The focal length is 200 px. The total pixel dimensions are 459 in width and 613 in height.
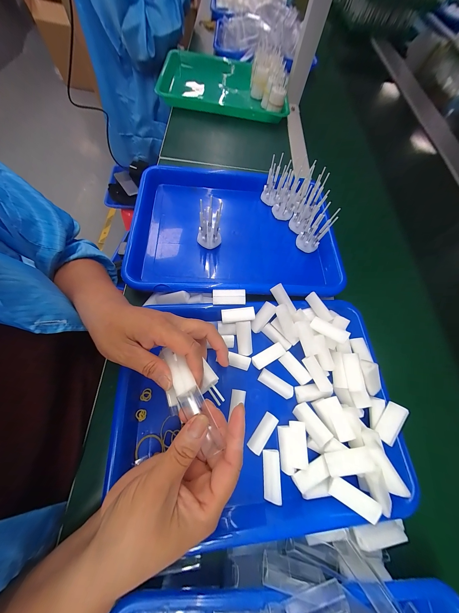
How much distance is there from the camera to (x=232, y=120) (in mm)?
509

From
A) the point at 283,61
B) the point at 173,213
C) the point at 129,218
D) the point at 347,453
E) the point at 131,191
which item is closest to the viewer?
the point at 347,453

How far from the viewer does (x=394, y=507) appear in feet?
0.681

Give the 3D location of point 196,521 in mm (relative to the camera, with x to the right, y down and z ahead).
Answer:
(-23, 147, 135)

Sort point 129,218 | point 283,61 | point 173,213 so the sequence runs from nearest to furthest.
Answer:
point 173,213, point 283,61, point 129,218

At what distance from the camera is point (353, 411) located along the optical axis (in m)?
0.238

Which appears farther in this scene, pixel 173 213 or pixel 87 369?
pixel 173 213

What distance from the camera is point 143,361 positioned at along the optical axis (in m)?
0.179

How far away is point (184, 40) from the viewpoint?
2.126ft

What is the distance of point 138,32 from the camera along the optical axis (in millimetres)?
540

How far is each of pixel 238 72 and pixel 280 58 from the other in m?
0.134

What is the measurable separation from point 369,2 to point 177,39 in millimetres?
819

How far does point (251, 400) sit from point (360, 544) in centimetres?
16.2

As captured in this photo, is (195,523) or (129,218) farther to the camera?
(129,218)

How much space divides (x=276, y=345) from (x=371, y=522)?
0.634ft

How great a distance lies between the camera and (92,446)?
231 mm

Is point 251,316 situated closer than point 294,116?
Yes

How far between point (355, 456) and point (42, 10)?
2.500m

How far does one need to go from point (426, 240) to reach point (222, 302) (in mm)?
1222

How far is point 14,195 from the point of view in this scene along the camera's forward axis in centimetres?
22.2

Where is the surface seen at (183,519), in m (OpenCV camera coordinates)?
(-0.031, 0.145, 0.134)

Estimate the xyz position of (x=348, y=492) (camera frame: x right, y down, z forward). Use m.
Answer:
(0.125, 0.195, 0.206)

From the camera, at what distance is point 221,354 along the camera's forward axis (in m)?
0.211
